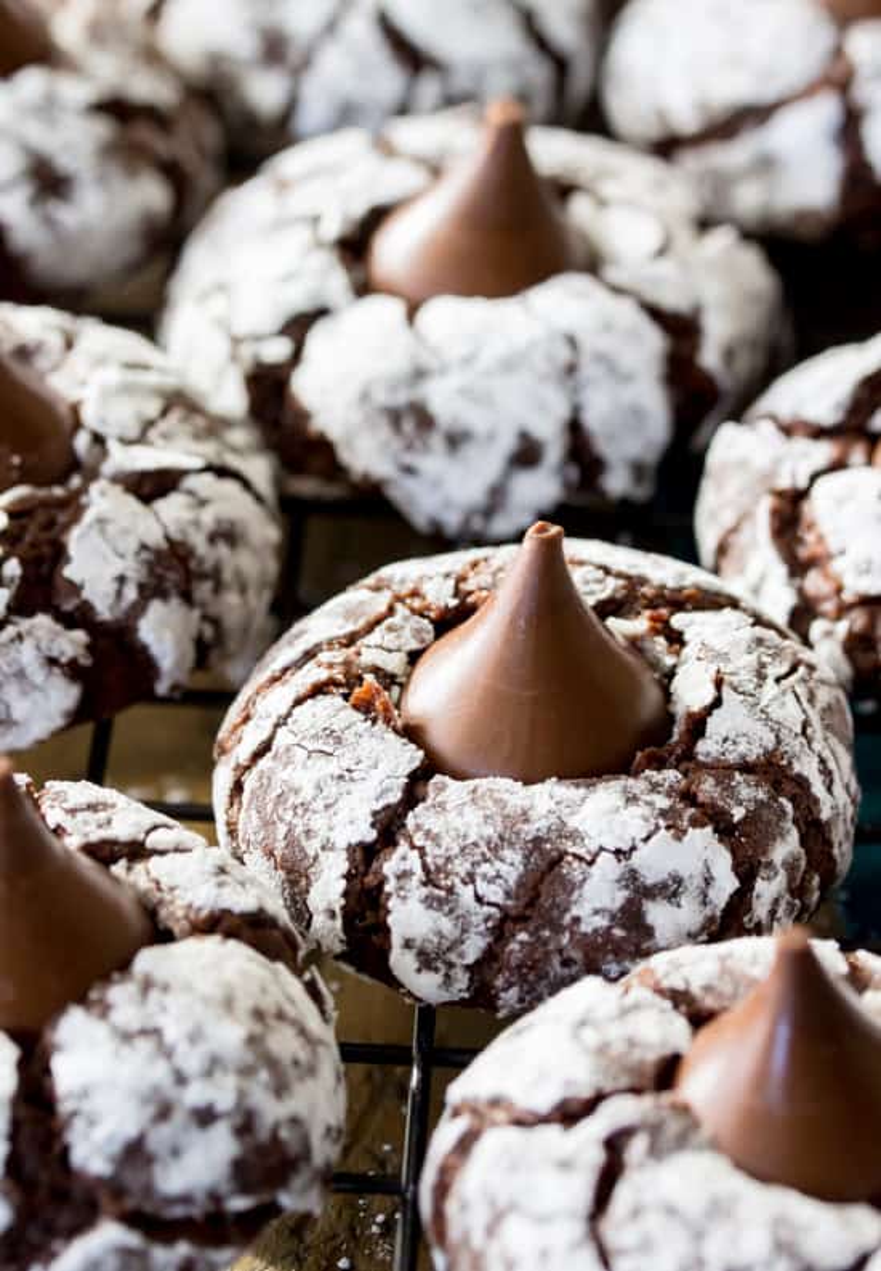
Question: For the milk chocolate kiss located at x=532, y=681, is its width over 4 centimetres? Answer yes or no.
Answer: No.

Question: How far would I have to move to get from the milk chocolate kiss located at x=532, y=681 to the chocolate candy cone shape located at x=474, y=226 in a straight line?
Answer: 5.9 centimetres.

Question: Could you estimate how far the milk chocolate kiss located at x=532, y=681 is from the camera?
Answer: 20.4 centimetres.

